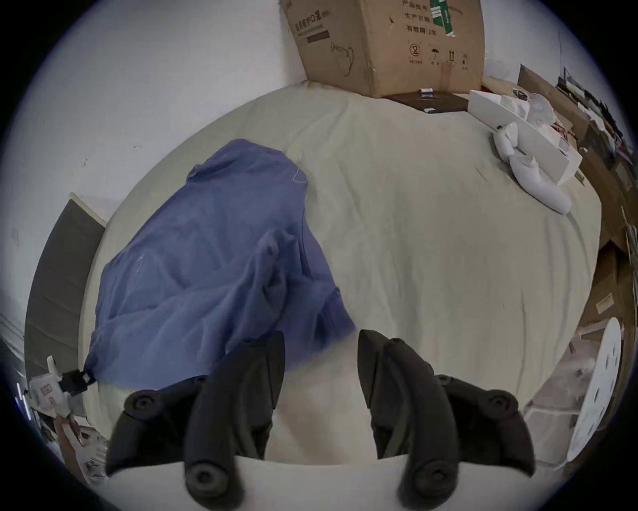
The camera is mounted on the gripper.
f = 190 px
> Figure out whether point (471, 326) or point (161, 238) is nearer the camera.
Point (471, 326)
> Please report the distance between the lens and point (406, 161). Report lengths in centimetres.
21.6 centimeters
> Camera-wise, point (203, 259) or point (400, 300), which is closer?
Point (400, 300)
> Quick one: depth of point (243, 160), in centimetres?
28.2 centimeters
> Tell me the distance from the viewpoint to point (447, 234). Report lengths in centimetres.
15.6 centimeters
